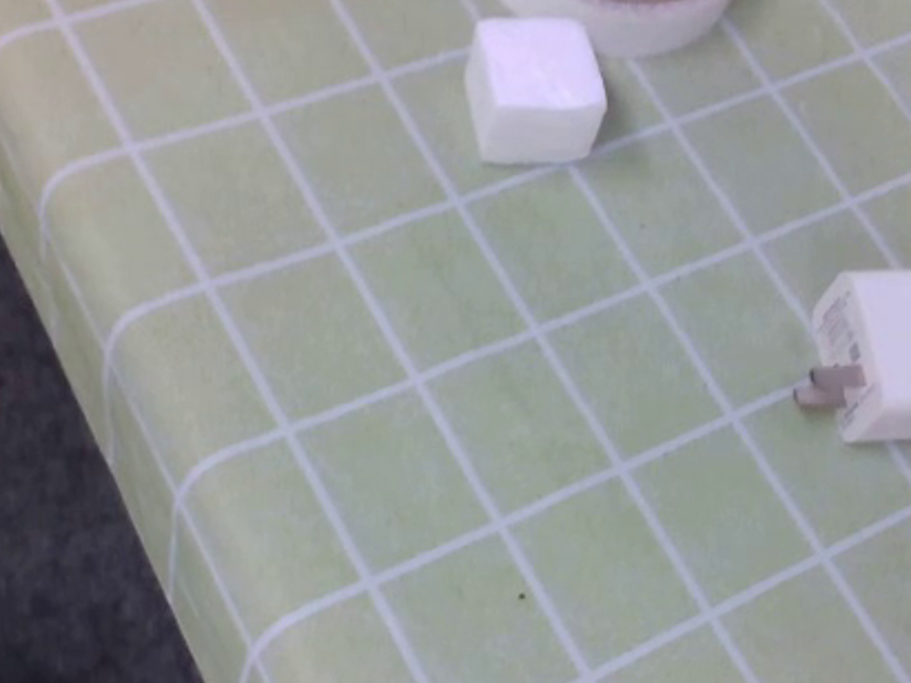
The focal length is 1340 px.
Q: Depth reading at the white cube at (535, 89) in cm? Tell me briefly.
A: About 38.0 centimeters.
Q: Find the true width of the white cube at (535, 89). Report lengths in cm. Tell me briefly.
A: My estimate is 4.0 centimeters.
